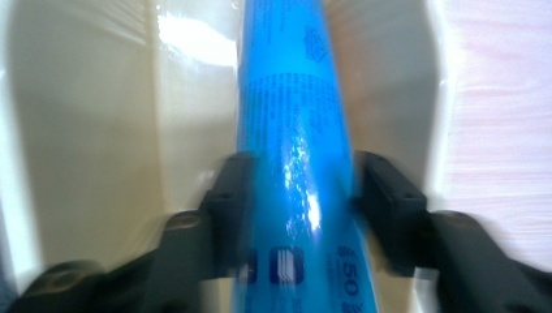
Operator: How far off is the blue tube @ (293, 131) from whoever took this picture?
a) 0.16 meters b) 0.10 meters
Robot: b
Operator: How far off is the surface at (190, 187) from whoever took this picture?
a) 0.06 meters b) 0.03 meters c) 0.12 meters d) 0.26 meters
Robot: d
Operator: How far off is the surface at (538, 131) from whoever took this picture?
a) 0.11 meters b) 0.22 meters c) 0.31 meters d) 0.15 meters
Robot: c
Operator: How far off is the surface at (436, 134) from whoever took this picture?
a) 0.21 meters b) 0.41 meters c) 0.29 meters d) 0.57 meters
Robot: c
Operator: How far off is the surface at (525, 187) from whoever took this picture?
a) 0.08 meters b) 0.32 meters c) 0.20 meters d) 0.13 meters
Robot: b
